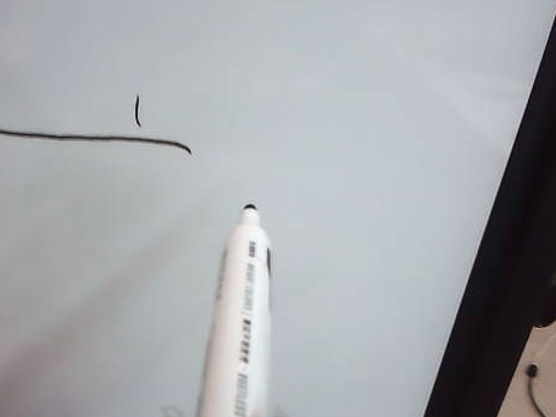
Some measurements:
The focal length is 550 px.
Question: The surface at <54, 150> from the pen seen at <239, 342>, distance?
A) 23.9cm B) 49.6cm
Answer: A

Question: Find how much deeper the surface at <374, 57> is than the pen seen at <239, 342> in this image.
A) 6.4cm B) 10.1cm C) 16.0cm
Answer: C

Question: distance the surface at <172, 139> and the surface at <66, 281>
A) 11.9cm B) 21.0cm
Answer: A

Question: What is the distance between the camera and the surface at <66, 281>?
A) 34.5cm B) 75.8cm
Answer: A

Question: how far is the surface at <101, 142> from the surface at <435, 273> in real life
A) 20.1cm B) 39.6cm
Answer: A

Question: At what distance from the camera does the surface at <101, 142> appear?
A) 30.8cm B) 59.2cm
Answer: A

Question: Estimate how far from the lens the surface at <296, 359> is.
A) 10.8cm B) 34.7cm C) 19.4cm
Answer: B

Question: Work out how far the surface at <54, 150> is from the camera's viewpoint.
A) 31.3cm B) 17.4cm
Answer: A

